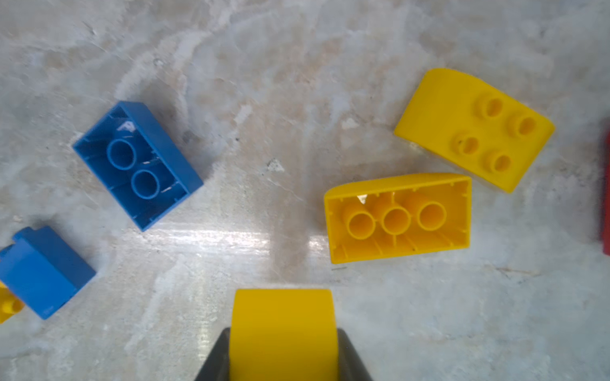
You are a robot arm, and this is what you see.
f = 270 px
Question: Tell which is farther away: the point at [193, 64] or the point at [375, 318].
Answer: The point at [375, 318].

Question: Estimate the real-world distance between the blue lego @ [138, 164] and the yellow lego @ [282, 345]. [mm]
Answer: Approximately 101 millimetres.

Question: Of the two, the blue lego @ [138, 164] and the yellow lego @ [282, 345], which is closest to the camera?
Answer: The yellow lego is closer.

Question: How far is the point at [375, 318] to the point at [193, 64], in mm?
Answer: Roughly 166 millimetres.

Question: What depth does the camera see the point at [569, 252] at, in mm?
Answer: I'd estimate 157 millimetres.

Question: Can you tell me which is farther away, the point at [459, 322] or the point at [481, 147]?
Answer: My answer is the point at [459, 322].

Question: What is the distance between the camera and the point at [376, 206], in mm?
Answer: Somewhere near 129 millimetres.

